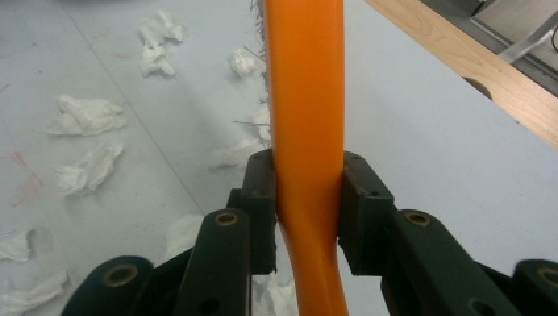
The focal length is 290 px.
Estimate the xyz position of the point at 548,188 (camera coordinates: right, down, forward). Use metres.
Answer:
(0.242, 0.028, 0.255)

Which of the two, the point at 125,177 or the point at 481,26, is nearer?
the point at 125,177

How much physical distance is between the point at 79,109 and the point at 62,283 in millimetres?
141

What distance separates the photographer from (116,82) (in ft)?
0.883

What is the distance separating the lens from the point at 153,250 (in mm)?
204

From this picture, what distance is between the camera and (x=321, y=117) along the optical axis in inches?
3.30

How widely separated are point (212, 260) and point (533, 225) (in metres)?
0.292

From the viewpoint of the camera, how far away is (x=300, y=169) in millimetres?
87

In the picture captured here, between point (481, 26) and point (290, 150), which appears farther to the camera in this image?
point (481, 26)

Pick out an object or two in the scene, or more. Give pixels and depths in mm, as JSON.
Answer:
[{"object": "orange brush", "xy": [305, 132], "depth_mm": 85}]

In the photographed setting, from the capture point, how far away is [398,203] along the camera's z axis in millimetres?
237

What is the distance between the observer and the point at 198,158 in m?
0.240

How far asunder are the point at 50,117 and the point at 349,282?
0.282 meters

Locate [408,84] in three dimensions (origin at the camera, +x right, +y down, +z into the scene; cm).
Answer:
(13.6, -7.6, 29.8)

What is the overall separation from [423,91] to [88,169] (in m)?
0.312

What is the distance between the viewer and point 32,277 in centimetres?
19.0

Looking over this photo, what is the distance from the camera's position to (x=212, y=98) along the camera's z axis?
0.270 m

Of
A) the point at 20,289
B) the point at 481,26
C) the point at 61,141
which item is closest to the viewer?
the point at 20,289
